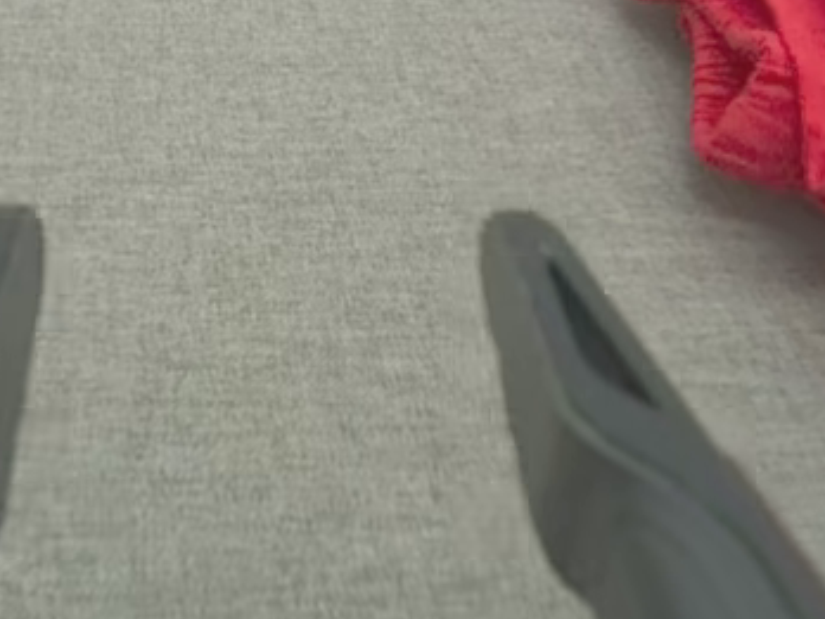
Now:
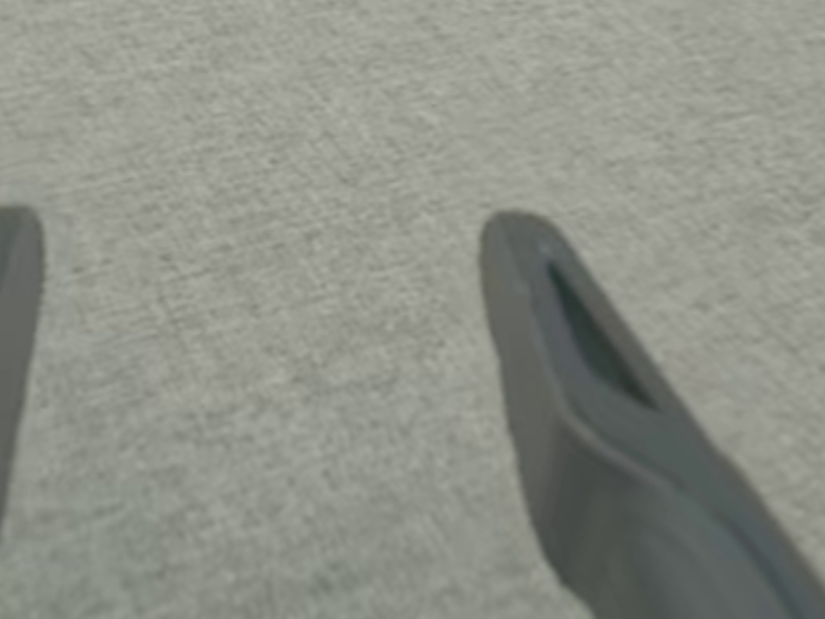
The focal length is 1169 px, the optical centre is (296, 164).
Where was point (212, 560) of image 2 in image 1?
[672, 217]
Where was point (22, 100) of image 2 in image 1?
out of view
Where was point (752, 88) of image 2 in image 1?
out of view
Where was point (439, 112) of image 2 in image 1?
out of view
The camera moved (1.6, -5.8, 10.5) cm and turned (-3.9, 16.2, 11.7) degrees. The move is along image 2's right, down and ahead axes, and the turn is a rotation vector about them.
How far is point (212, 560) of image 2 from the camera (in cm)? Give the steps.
In image 1: (672, 217)
Lens distortion: small
Corrected for the turn = (672, 217) rotated by (3.9, -16.2, -11.7) degrees = (326, 96)
Disparity in y = 96 − 560 = -464 px
Pixels from centre = 96 − 164 = -68 px
Depth = (focal length × move down − pixels from centre × move ahead) ÷ disparity = (1169 × (-5.8) − (-68) × 10.5) ÷ (-464) = (-6780.2 − (-714)) ÷ (-464) = -6066.2 ÷ (-464) = 13.1 cm
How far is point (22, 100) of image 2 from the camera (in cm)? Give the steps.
In image 1: out of view, so can't triangulate
Estimated depth ≈ 18.4 cm
